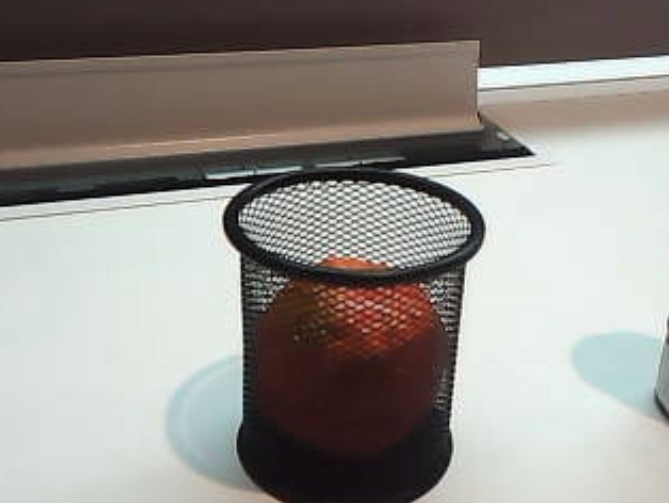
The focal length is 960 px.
| how much farther the spot at pixel [497, 163] is than the spot at pixel [555, 226] | 9 cm |
| further back: the spot at pixel [322, 489] or the spot at pixel [122, 337] | The spot at pixel [122, 337] |
| farther object (the spot at pixel [350, 365] | the spot at pixel [186, 226]) | The spot at pixel [186, 226] |
| camera range to the spot at pixel [450, 423] | 39 cm |
| the spot at pixel [497, 163] distance from the spot at pixel [450, 423] | 29 cm |
